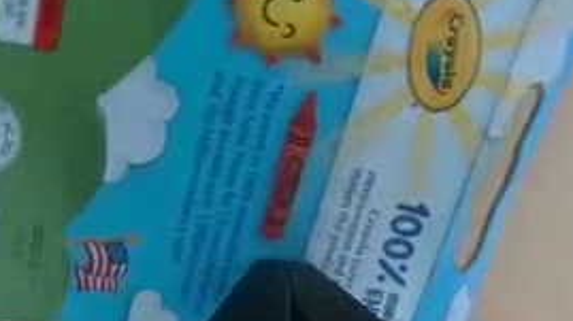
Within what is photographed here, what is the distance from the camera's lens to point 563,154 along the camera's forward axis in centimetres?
12.5

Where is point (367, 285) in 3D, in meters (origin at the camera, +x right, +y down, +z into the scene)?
(0.013, 0.020, 0.113)

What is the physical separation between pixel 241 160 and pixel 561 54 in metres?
0.05

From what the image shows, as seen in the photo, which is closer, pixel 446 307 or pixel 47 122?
pixel 47 122

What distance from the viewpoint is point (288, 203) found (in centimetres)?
10.6

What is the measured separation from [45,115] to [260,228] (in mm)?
36

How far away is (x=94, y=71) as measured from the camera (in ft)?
0.31

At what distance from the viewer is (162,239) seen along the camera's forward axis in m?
0.11

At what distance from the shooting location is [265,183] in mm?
105

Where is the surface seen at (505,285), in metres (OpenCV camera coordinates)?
(0.041, 0.024, 0.133)

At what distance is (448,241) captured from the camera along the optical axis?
0.11 m

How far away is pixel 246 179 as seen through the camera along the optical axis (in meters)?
0.10

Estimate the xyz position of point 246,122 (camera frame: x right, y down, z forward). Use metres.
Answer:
(-0.006, -0.006, 0.101)

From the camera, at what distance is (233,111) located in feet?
0.33

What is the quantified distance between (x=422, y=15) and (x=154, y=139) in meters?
0.04

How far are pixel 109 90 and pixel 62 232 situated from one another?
0.02m

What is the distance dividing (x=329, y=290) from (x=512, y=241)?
0.166 feet

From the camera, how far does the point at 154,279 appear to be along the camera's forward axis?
108mm

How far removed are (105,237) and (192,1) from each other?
0.126 ft
